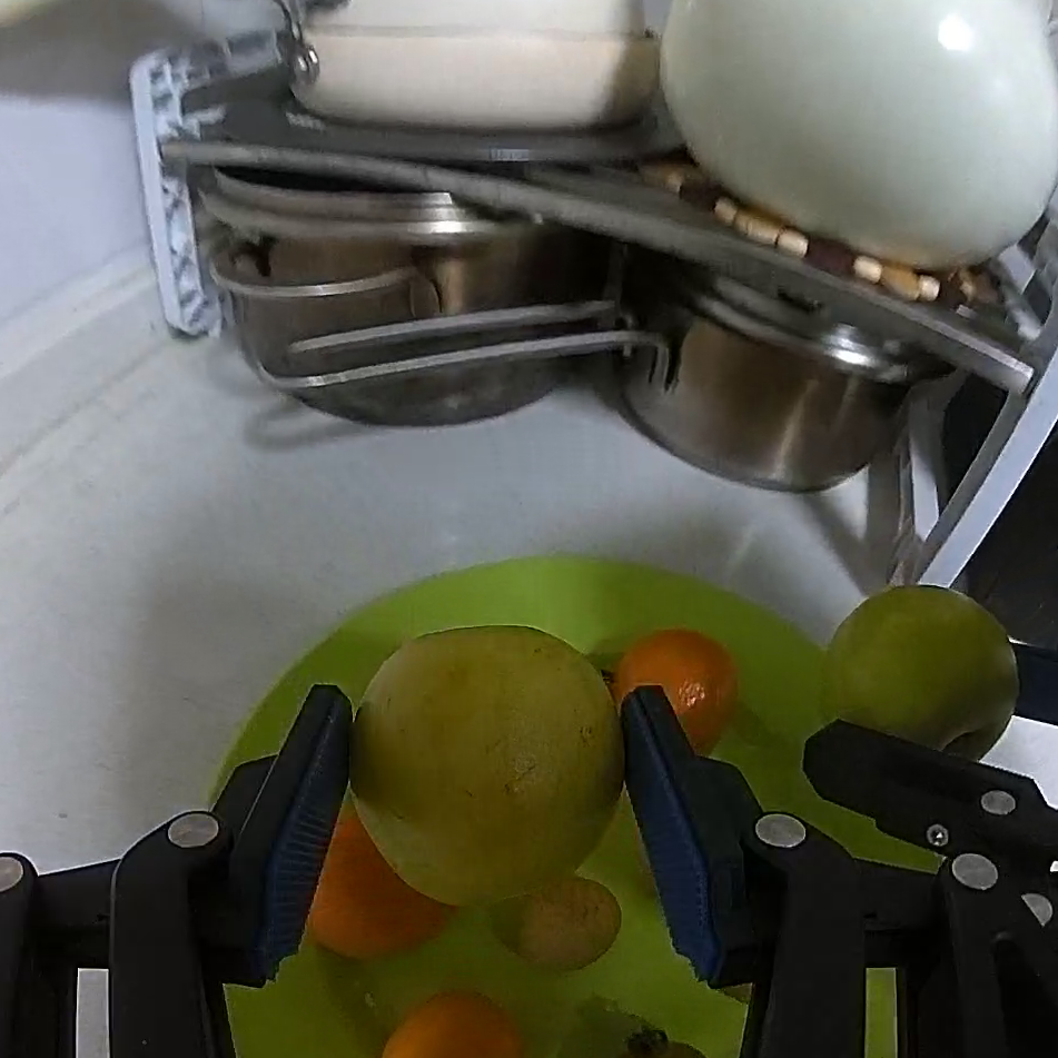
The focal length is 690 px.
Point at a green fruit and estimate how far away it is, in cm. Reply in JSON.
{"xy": [483, 737], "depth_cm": 10.0}
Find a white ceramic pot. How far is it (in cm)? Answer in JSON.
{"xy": [854, 55], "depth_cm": 13.7}
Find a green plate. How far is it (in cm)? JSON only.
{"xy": [310, 1034], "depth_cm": 13.1}
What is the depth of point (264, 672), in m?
0.222
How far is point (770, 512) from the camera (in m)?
0.296
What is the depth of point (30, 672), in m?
0.209
